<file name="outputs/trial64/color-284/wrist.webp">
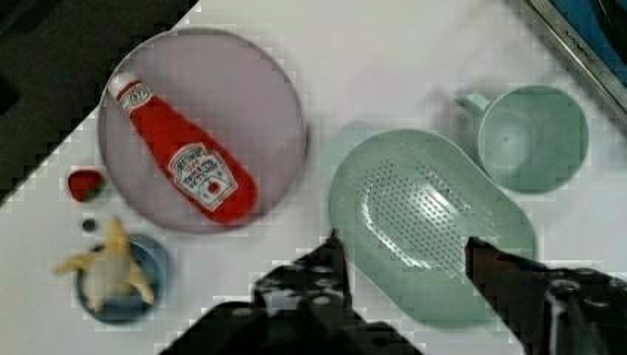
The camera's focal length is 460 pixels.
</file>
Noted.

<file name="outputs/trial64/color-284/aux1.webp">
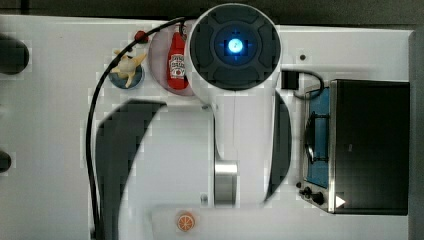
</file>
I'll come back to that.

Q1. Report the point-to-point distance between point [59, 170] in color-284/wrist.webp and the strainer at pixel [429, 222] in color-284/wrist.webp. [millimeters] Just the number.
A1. 469

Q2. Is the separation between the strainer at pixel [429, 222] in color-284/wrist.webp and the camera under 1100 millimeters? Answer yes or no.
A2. Yes

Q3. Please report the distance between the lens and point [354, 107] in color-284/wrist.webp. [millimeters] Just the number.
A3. 584

